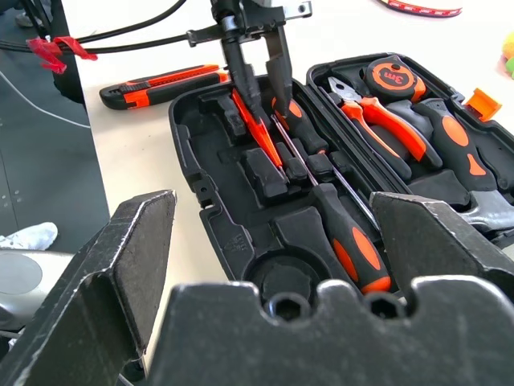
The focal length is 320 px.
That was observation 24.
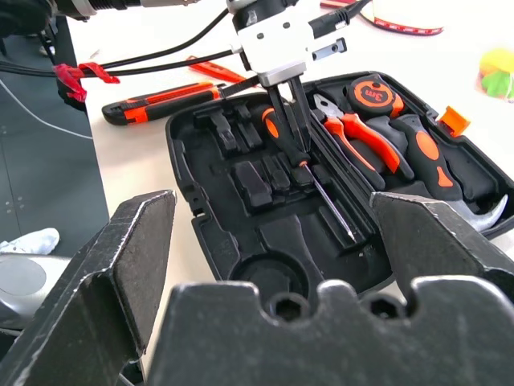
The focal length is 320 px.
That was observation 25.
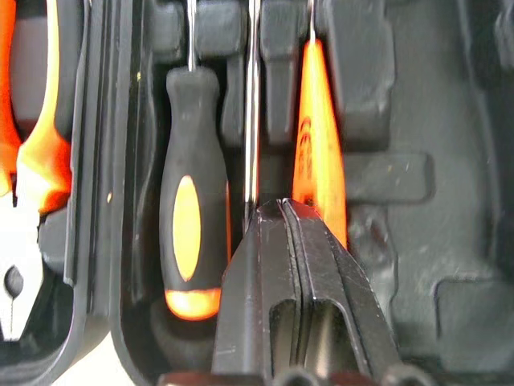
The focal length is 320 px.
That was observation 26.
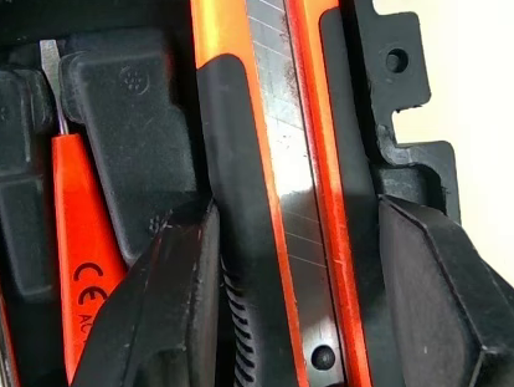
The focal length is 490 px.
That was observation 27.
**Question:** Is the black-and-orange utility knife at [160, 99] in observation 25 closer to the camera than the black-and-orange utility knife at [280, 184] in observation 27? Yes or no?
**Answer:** no

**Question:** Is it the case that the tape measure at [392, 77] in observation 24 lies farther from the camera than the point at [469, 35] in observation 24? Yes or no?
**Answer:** no

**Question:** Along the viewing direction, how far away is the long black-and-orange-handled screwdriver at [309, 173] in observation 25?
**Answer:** 29 cm

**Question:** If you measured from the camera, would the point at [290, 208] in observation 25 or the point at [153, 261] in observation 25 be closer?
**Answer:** the point at [153, 261] in observation 25

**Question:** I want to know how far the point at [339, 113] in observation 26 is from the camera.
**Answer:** 10 cm

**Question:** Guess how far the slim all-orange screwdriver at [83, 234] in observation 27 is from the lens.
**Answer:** 10 cm

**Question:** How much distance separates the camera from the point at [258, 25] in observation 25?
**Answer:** 24 cm

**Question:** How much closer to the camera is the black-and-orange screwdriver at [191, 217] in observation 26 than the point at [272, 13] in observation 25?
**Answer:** 14 cm

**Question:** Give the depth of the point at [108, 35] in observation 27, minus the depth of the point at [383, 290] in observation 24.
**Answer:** -10 cm

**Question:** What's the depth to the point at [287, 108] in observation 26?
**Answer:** 11 cm

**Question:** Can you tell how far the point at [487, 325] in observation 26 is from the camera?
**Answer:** 10 cm

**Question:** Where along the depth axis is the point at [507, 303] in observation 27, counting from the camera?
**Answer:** 7 cm

